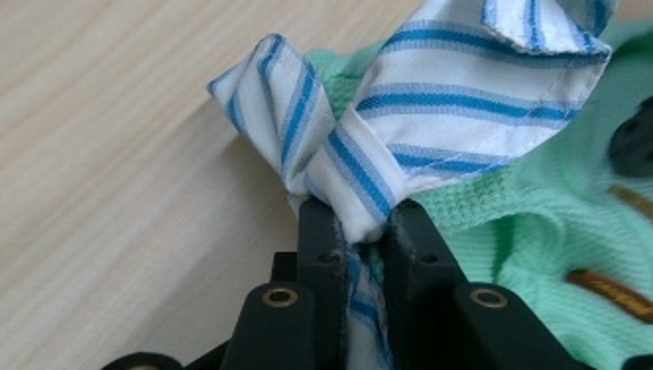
Query: Is the camera more than 60 mm away from the striped collar near <453, 93>? (yes/no)
Result: yes
Query: Which object has the greater depth, the point at <345, 274> or the point at <227, 189>?
Result: the point at <227, 189>
Query: Camera distance of the point at <360, 298>?
Result: approximately 92 mm
